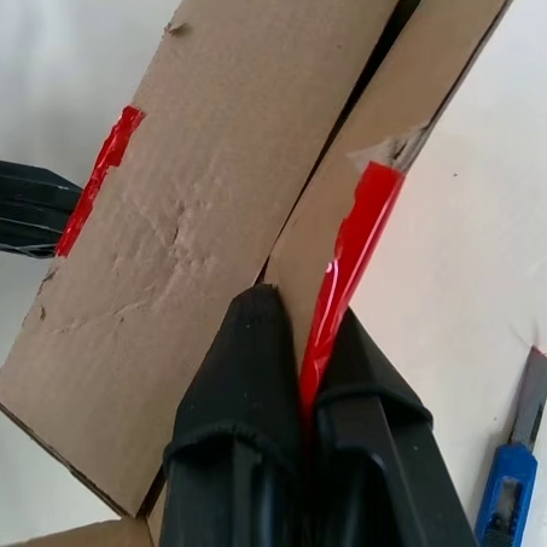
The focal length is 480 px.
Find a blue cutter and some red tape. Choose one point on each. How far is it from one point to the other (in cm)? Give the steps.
Blue cutter: pixel (508, 493), depth ≈ 19.5 cm
Red tape: pixel (111, 155), depth ≈ 12.6 cm
Offset in the image plane ≈ 19.0 cm
Depth offset = 19.5 − 12.6 = 6.9 cm
Straight-line distance = √(offset in the image plane² + depth offset²) = √(19.0² + 6.9²) = 20.2 cm
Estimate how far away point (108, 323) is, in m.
0.116
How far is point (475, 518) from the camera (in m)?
0.204
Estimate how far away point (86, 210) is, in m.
0.125
